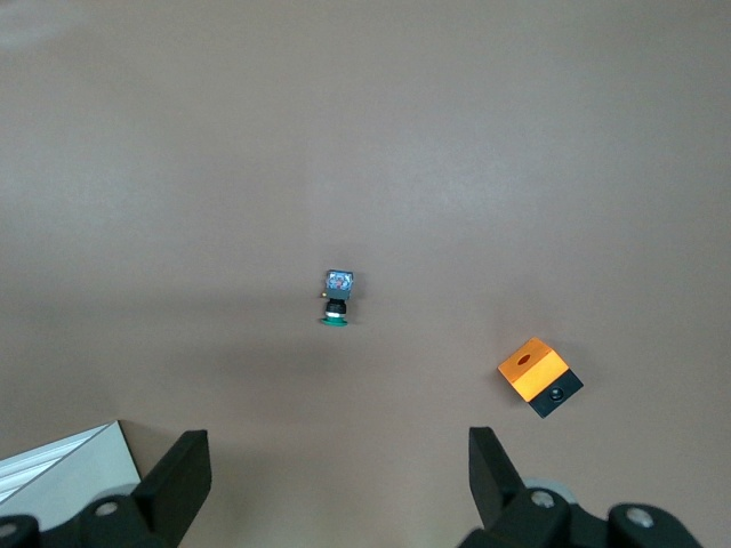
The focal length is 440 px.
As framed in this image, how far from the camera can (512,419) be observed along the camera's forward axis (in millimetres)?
660

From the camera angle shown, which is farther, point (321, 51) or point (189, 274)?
point (189, 274)

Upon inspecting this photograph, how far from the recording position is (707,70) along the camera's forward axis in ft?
1.934

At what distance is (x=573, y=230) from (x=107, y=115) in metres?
0.685

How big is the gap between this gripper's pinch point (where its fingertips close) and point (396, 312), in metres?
0.486

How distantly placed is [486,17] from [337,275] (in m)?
0.404

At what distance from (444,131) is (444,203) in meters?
0.099

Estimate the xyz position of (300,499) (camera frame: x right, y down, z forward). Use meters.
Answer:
(-0.105, 0.351, 0.688)

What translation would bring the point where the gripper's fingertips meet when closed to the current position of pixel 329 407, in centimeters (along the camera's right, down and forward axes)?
(-4.8, 13.9, 50.4)

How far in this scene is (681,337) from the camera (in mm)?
634

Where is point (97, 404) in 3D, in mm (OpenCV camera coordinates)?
(-420, 200, 680)

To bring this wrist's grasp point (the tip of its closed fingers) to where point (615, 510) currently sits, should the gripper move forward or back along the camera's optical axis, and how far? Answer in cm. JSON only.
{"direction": "back", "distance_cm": 6.5}

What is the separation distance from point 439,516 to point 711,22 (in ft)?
2.612

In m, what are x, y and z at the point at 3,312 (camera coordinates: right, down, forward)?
(-0.555, 0.056, 0.667)

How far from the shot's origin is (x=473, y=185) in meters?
0.621

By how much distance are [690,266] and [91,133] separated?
34.57 inches

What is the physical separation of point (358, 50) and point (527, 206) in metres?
0.319

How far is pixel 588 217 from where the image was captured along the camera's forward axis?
620mm

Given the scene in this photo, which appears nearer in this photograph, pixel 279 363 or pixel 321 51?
pixel 321 51

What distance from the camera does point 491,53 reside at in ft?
1.962

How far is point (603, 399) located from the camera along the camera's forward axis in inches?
25.60

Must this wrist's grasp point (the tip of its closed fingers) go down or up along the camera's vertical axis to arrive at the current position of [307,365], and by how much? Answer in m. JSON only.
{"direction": "down", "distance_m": 0.075}

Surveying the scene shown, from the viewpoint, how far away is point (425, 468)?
26.57 inches

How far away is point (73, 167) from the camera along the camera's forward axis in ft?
2.095
